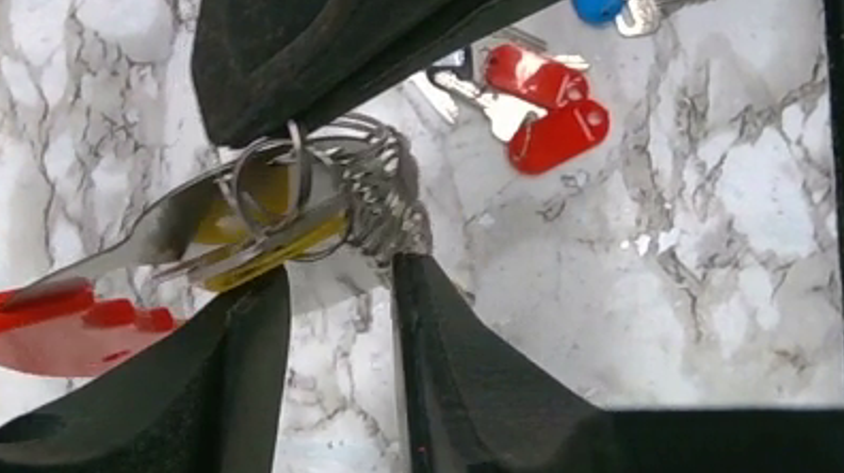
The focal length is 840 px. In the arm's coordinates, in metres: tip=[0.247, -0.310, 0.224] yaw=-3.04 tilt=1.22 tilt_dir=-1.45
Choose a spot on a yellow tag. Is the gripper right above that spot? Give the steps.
Yellow tag: at (333, 226)
Going straight down, the gripper lands at: (340, 272)
Offset right in the picture ~ 0.002 m
Offset up in the picture ~ 0.001 m
Picture right, in the arm's axes = (cos(yaw), sin(yaw)) = (cos(-3.04), sin(-3.04)) = (-0.995, -0.101)
Picture up, in the arm's axes = (-sin(yaw), cos(yaw)) = (0.101, -0.995)
Move = offset right * picture right + offset up * picture up = 0.002 * (-0.995, -0.101) + 0.001 * (0.101, -0.995) = (-0.002, -0.001) m
Target = tip + move = (0.247, -0.310) + (-0.002, -0.001) = (0.245, -0.311) m
Length of the move = sqrt((-0.002)**2 + (-0.001)**2) = 0.002 m
Lined up (within 0.02 m)? 0.002 < 0.02, so yes
